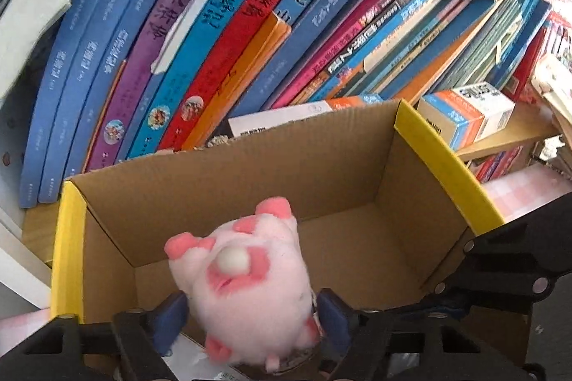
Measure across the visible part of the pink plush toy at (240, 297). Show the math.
Real size ≈ 5.1 cm
Edges: (194, 316), (307, 271)
Size in pixels = √((307 - 194)² + (316 - 271)²) = 122 px
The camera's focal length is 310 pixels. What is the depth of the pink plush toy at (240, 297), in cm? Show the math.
Depth = focal length × real size / size in pixels = 310 × 5.1 / 122 = 13.0 cm
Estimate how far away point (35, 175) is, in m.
0.24
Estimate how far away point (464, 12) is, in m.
0.21
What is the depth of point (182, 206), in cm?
21.5
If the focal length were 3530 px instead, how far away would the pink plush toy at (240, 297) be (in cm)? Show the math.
Depth = focal length × real size / size in pixels = 3530 × 5.1 / 122 = 147.6 cm
